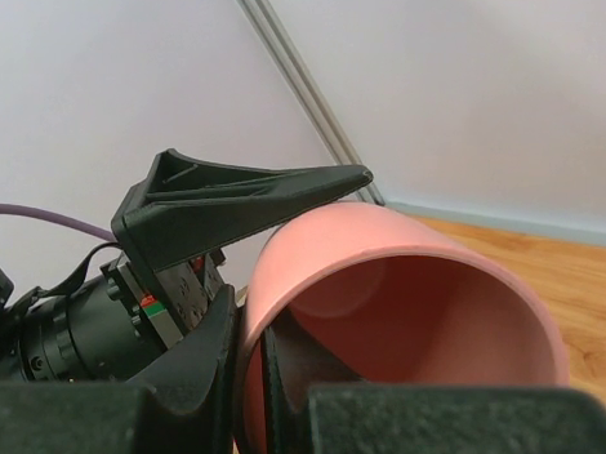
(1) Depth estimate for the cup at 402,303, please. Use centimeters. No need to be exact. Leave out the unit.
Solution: 18
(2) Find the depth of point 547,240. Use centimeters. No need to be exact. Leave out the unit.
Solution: 71
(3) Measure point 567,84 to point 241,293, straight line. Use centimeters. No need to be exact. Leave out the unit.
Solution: 56
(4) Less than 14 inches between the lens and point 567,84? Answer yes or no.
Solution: No.
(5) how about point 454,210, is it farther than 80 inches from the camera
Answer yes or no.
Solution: No.
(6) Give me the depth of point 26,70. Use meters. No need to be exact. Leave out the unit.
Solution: 0.62
